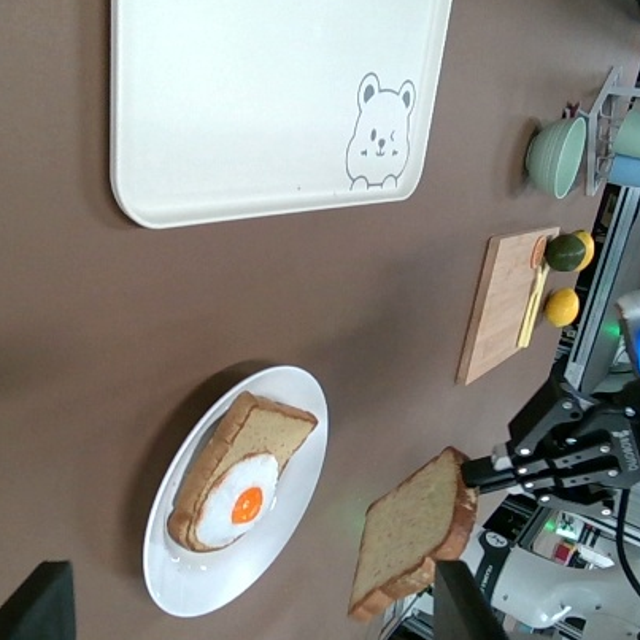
Relative to the camera, the egg sits at a depth of 50.1 cm.
Centering the tool tip on the egg calls for a sideways translation of 3.3 cm to the left.
From the viewpoint of this photo, the plate near x=188, y=582 is 50.4 cm away.
Getting the TCP in line with the plate near x=188, y=582 takes 7.7 cm to the left and 16.4 cm down.
